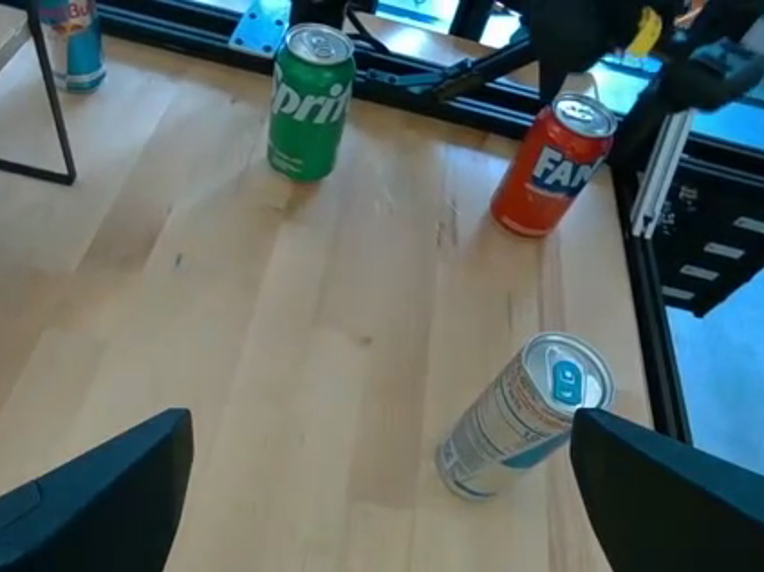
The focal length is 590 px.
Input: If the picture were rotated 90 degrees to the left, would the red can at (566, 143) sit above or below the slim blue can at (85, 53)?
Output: above
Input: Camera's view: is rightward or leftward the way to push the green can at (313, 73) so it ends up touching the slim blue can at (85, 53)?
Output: leftward
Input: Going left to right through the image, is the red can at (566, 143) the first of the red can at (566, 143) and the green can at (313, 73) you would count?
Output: no
